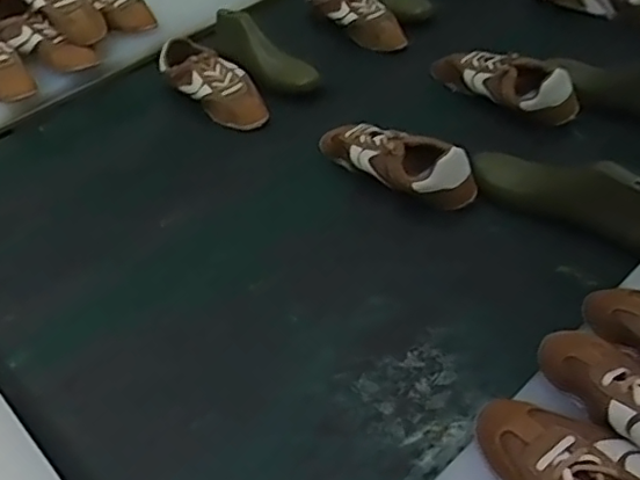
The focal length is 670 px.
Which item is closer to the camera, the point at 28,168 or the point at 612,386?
the point at 612,386

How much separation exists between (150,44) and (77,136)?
7.68 inches

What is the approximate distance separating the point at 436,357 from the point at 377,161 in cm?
27.4

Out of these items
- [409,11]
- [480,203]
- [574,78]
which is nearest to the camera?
[480,203]

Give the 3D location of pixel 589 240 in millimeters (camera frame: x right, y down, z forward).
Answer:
(314, 1, 782)

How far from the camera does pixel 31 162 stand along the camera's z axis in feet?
3.561

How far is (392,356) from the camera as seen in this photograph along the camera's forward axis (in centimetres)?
70.3

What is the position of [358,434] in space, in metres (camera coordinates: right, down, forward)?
(0.038, 0.190, 0.657)

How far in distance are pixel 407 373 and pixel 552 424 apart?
0.170 m

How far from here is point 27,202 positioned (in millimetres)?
1097

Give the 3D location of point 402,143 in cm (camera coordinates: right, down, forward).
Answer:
(10.6, -12.3, 85.7)

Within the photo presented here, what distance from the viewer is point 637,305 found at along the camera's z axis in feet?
2.048

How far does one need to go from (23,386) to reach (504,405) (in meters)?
0.492

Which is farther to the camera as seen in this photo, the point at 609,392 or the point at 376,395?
the point at 376,395

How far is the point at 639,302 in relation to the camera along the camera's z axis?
24.71 inches

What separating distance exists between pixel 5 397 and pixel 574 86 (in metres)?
0.844

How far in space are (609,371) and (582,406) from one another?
38 millimetres

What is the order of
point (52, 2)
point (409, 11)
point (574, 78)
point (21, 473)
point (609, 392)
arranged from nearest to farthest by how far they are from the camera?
point (609, 392)
point (21, 473)
point (574, 78)
point (52, 2)
point (409, 11)

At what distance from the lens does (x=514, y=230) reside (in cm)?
84.1

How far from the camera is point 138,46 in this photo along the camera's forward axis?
1.114 metres

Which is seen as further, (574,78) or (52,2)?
(52,2)

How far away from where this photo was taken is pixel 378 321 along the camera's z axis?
732 millimetres

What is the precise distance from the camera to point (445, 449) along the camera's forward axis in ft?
2.065
